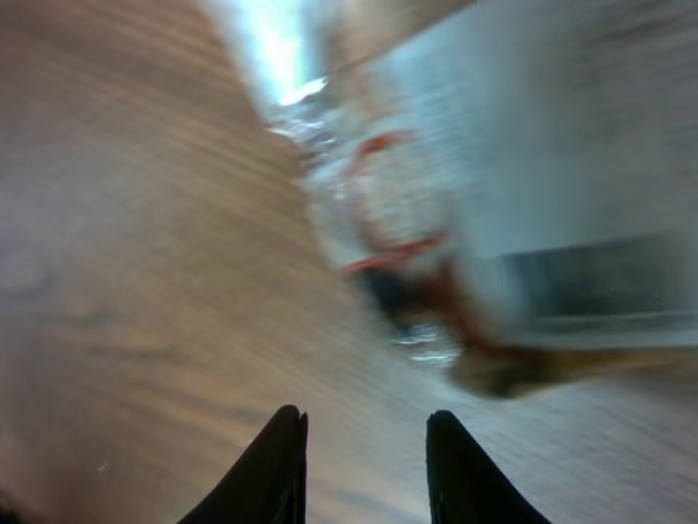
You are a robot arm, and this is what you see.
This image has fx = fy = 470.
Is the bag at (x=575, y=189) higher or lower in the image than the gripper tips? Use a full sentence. In the image, the bag at (x=575, y=189) appears higher than the gripper tips.
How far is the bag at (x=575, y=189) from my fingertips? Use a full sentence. Measured from the fingertips, the bag at (x=575, y=189) is 6.1 cm away.
